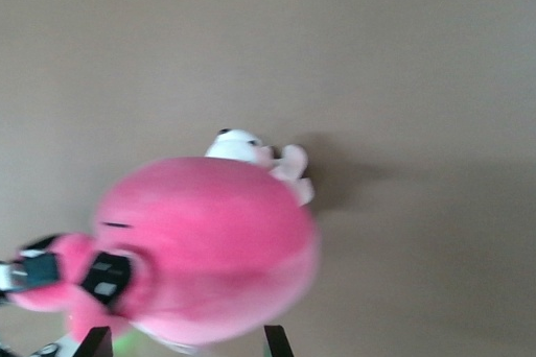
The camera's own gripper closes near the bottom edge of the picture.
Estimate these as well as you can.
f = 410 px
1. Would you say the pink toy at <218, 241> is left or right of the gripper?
Right.
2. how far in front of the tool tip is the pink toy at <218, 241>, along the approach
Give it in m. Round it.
Around 0.12 m.
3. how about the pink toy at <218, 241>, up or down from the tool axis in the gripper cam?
Up.
